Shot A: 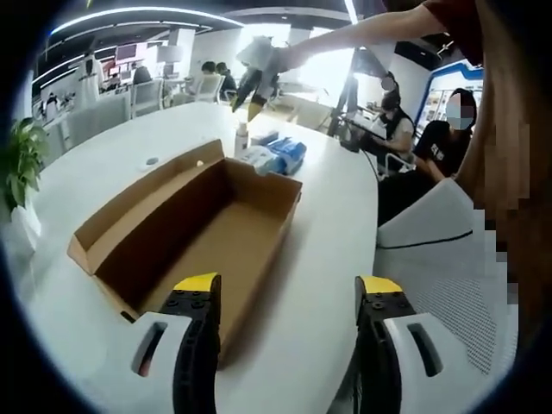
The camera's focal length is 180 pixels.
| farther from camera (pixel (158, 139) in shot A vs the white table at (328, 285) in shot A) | pixel (158, 139) in shot A |
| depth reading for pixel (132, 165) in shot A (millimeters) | 378 |
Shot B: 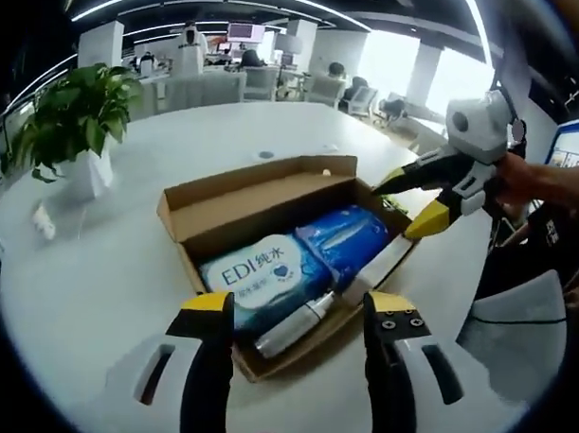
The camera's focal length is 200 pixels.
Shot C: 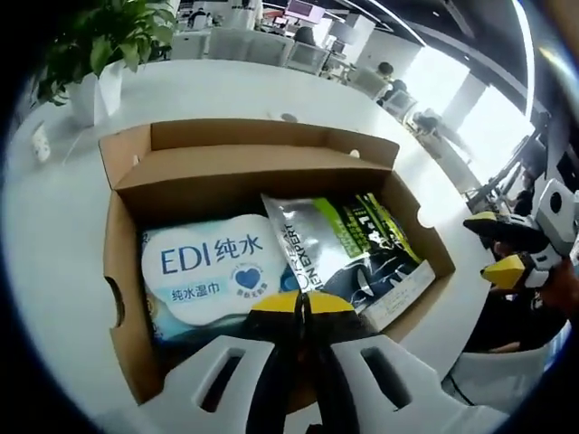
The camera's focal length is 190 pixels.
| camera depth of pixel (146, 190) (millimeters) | 103 |
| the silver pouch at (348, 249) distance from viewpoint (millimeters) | 161 |
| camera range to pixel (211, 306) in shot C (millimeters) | 100 |
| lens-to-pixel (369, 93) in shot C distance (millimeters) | 2163 |
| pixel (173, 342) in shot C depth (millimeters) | 82 |
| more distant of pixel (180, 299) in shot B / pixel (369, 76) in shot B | pixel (369, 76) in shot B |
